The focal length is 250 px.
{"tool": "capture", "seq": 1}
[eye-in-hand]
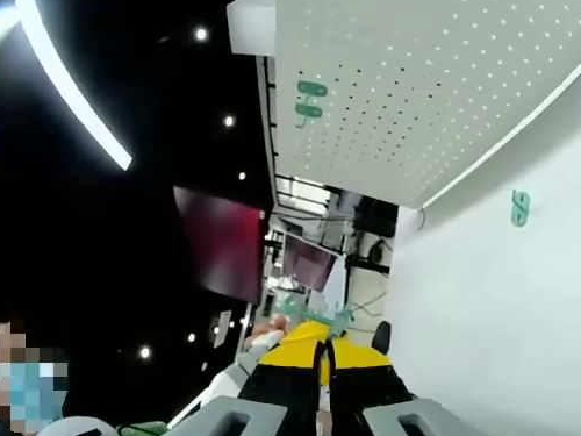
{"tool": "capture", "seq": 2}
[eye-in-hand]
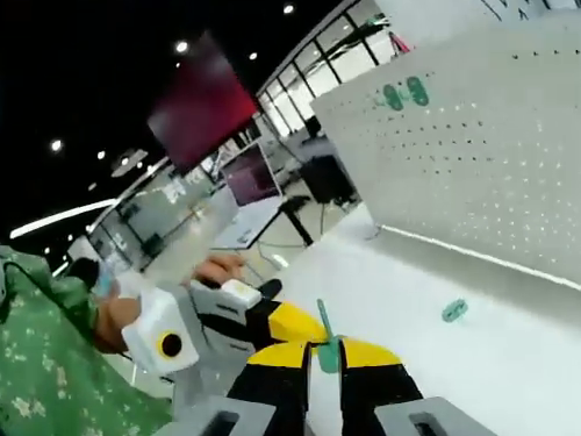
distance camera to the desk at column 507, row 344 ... 20.2 cm.
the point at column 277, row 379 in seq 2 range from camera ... 7.0 cm.
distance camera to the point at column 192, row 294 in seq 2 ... 20.5 cm.
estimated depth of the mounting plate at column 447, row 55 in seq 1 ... 19.5 cm.
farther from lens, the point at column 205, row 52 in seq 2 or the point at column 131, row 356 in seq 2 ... The point at column 205, row 52 in seq 2.
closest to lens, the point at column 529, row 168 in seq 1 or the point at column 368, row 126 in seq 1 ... The point at column 529, row 168 in seq 1.
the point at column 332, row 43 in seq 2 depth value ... 351.6 cm.
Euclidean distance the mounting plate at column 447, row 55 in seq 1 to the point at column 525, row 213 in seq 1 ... 22.0 cm.
